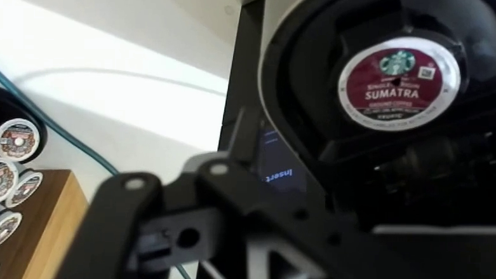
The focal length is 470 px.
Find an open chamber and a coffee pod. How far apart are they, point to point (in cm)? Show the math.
Open chamber: at (482, 37), depth ~ 19.4 cm
Coffee pod: at (398, 90), depth ~ 20.0 cm
Gap in the image plane ~ 4.0 cm
Depth gap = 20.0 - 19.4 = 0.6 cm
Distance = sqrt(gap in the image plane**2 + depth gap**2) = sqrt(4.0**2 + 0.6**2) = 4.0 cm
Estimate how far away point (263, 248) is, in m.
0.093
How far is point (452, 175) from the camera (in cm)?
21.9
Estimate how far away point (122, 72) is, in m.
0.570
